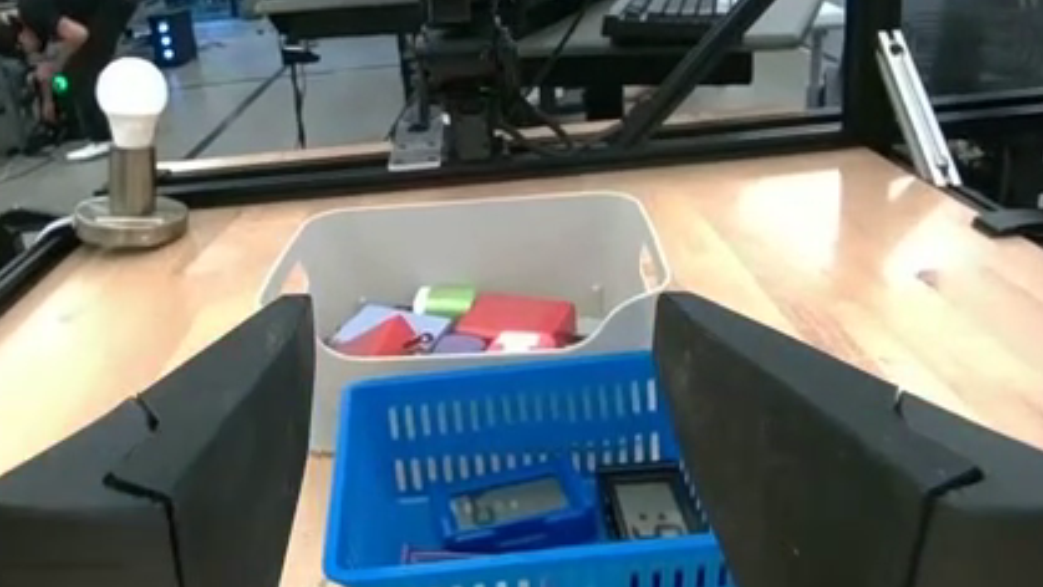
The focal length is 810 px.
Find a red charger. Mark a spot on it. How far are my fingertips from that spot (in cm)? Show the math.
Where the fingertips would meet: pixel (482, 321), depth ≈ 11.0 cm
Red charger: pixel (504, 312), depth ≈ 45.2 cm
Forward = object depth - fingertip depth = 45.2 - 11.0 = 34.2 cm
Right of the fingertips ≈ 4.4 cm
Down from the fingertips ≈ 5.5 cm
Straight-line distance = √(forward² + right² + down²) = √(34.2² + 4.4² + 5.5²) = 34.9 cm
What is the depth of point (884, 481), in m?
0.062
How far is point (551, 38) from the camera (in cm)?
104.1
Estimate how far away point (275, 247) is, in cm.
66.2
